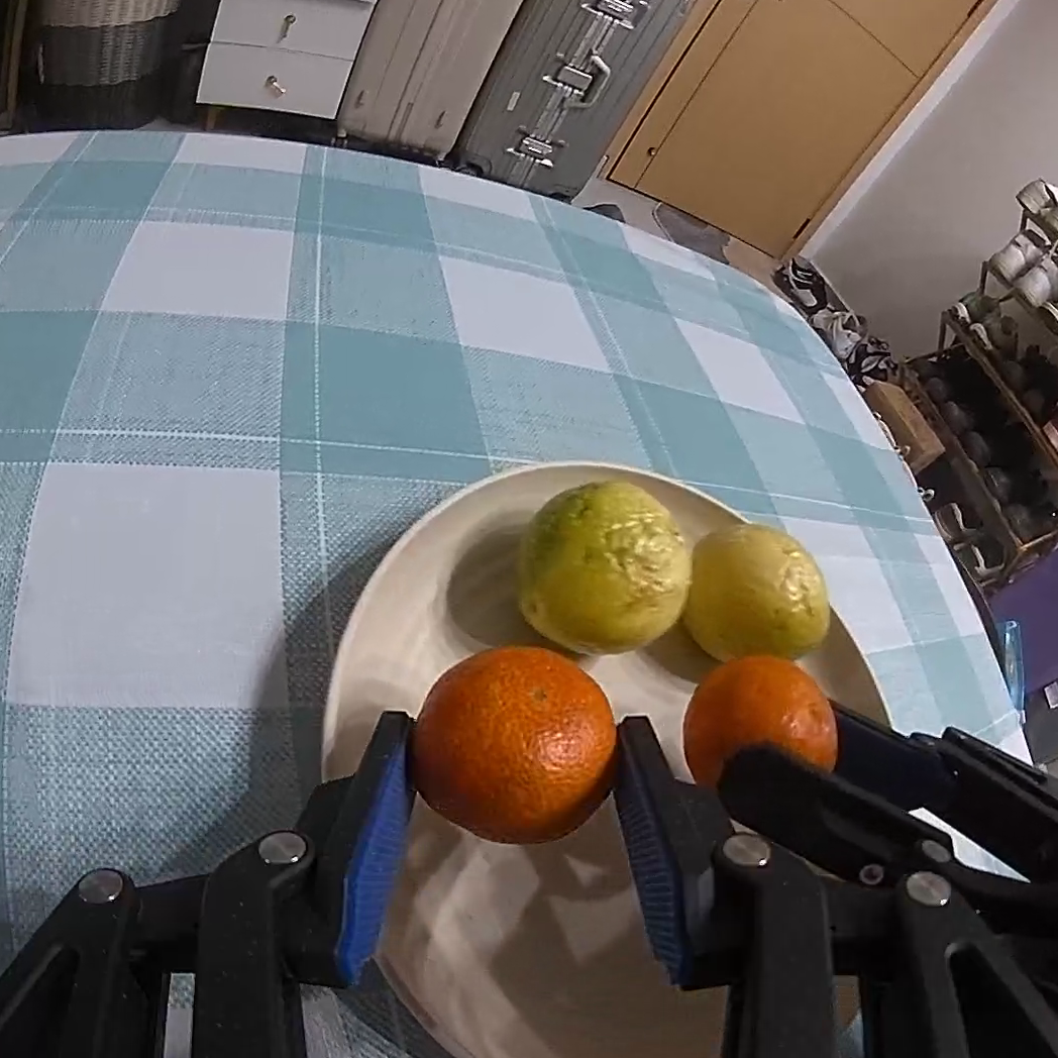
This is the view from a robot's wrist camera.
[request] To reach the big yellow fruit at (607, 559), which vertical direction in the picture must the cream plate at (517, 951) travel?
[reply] up
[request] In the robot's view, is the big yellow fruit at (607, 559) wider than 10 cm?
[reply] no
